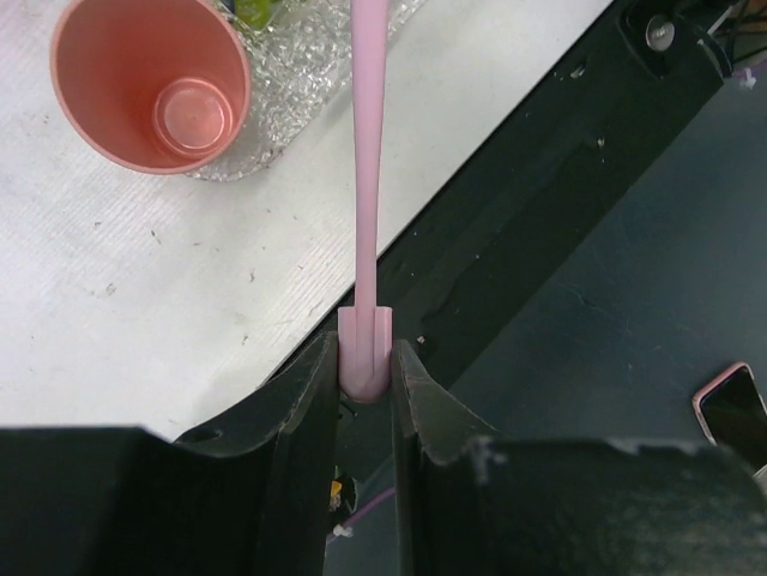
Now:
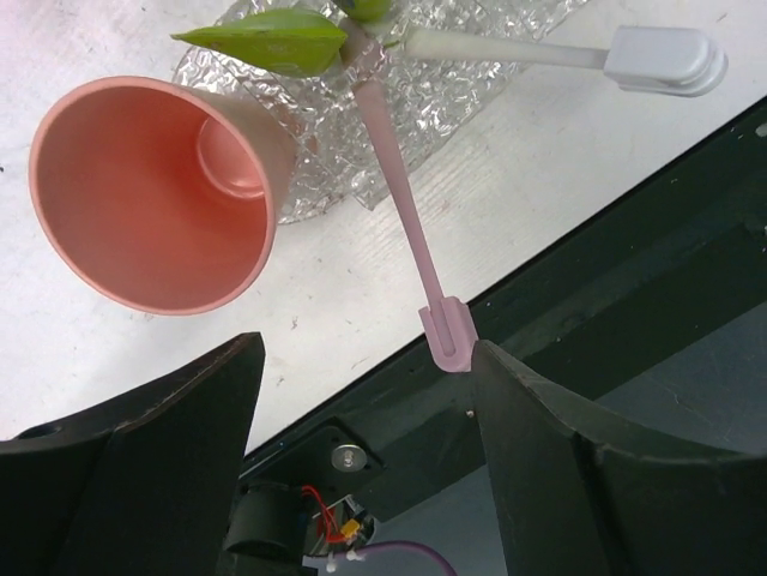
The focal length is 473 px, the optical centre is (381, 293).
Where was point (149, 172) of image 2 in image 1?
[124, 111]
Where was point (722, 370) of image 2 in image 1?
[605, 266]
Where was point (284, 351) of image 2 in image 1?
[245, 305]
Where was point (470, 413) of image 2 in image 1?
[421, 339]
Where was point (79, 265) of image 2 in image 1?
[90, 136]
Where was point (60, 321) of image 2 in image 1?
[17, 308]
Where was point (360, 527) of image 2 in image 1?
[341, 488]
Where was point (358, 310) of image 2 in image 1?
[308, 254]
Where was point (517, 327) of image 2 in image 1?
[442, 251]
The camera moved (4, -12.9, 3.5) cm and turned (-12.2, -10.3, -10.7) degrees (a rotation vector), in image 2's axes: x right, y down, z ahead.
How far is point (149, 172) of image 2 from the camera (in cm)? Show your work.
In image 1: (124, 111)
Lens distortion: small
Without the rotation = (124, 111) rotated by (12.2, 10.3, 10.7) degrees = (250, -38)
Disparity in y = -38 − 172 = -210 px
Pixels from centre = -38 − 293 = -331 px
Depth = (focal length × move down − pixels from centre × move ahead) / disparity = (473 × (-12.9) − (-331) × 3.5) / (-210) = (-6101.7 − (-1158.5)) / (-210) = -4943.2 / (-210) = 23.5 cm
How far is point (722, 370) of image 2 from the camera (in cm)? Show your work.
In image 1: (605, 266)
Lens distortion: small
Without the rotation = (605, 266) rotated by (12.2, 10.3, 10.7) degrees = (740, 211)
Disparity in y = 211 − 370 = -159 px
Pixels from centre = 211 − 293 = -82 px
Depth = (focal length × move down − pixels from centre × move ahead) / disparity = (473 × (-12.9) − (-82) × 3.5) / (-159) = (-6101.7 − (-287)) / (-159) = -5814.7 / (-159) = 36.6 cm
